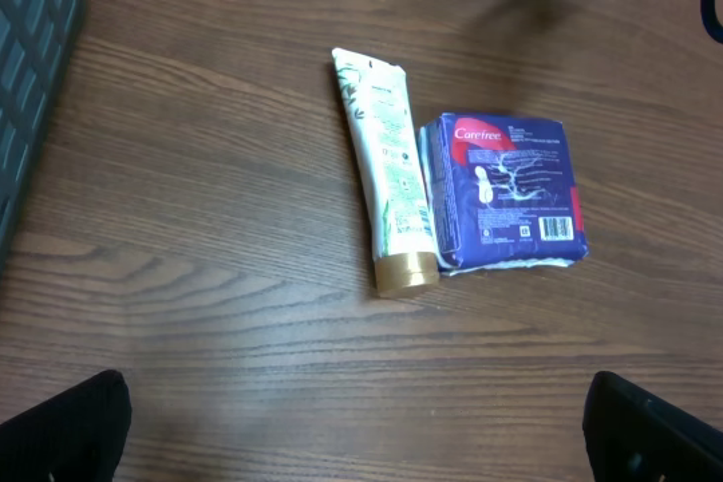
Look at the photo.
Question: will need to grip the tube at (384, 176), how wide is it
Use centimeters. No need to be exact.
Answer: 5

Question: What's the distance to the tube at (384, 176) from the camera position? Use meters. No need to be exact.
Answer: 0.33

